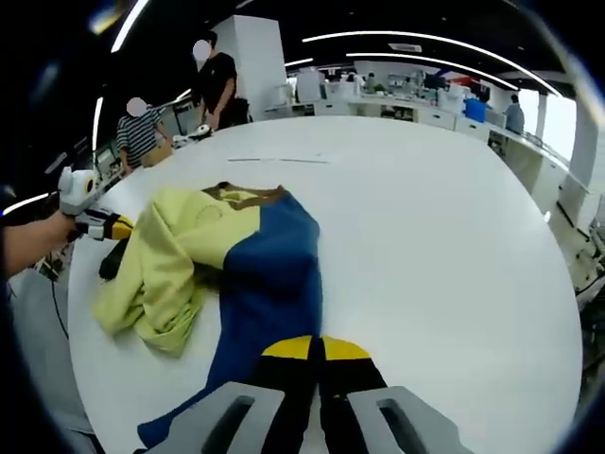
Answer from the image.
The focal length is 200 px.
Question: distance from camera to the table at 445,236?
Answer: 180 mm.

Question: Let me check the distance from the surface at 431,385 to the surface at 166,144.
Answer: 1401 mm.

Question: Q: distance between the table at 445,236 and the garment at 255,274?
Answer: 191 mm.

Question: distance from camera to the garment at 255,274?
Answer: 144 mm.

Question: distance from camera to the surface at 225,117?
Answer: 1071 mm.

